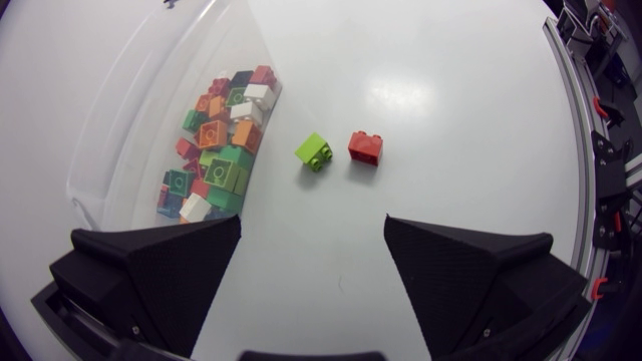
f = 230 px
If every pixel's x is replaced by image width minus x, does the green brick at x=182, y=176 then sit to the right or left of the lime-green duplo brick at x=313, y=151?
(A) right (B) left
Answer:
(A) right
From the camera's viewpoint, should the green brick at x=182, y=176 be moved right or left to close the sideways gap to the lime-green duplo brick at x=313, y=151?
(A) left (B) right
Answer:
(B) right
